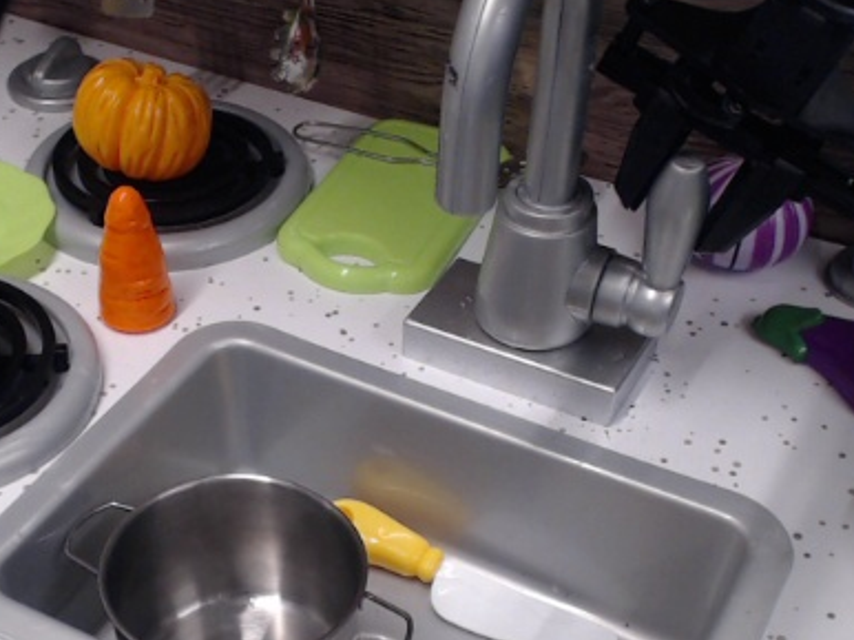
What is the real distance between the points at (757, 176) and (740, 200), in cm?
1.2
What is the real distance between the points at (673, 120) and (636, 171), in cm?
2.7
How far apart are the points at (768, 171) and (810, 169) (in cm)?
1.3
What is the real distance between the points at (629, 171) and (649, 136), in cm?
1.8
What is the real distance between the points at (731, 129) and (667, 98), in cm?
2.6
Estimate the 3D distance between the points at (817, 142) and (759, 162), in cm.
1.9
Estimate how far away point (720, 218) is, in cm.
47.7
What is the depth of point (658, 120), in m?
0.45
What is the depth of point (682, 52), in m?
0.43
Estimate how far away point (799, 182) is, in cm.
44.4
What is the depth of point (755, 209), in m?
0.46
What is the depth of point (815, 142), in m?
0.44
